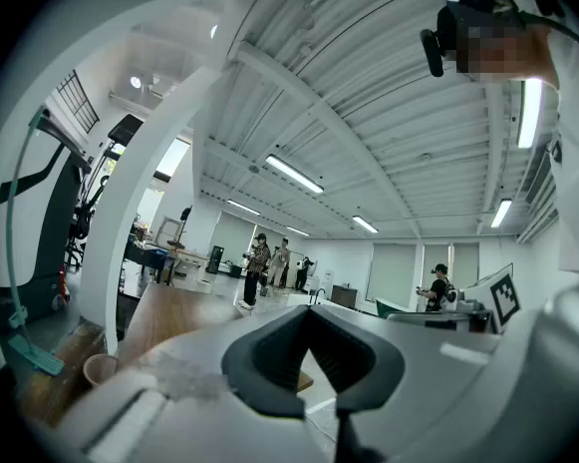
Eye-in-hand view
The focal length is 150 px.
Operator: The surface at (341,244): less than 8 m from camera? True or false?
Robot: True.
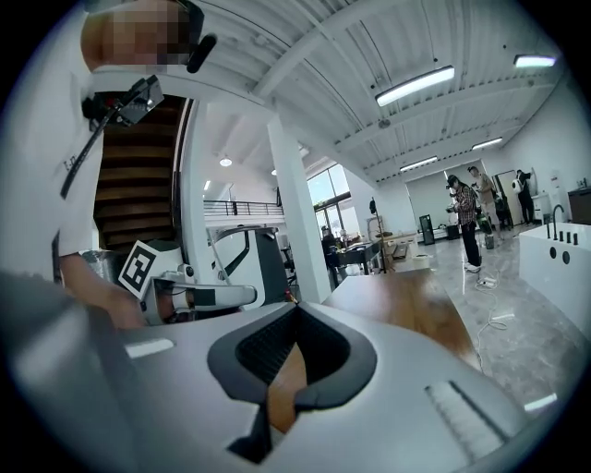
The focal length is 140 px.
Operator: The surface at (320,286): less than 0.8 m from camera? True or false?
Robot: False.
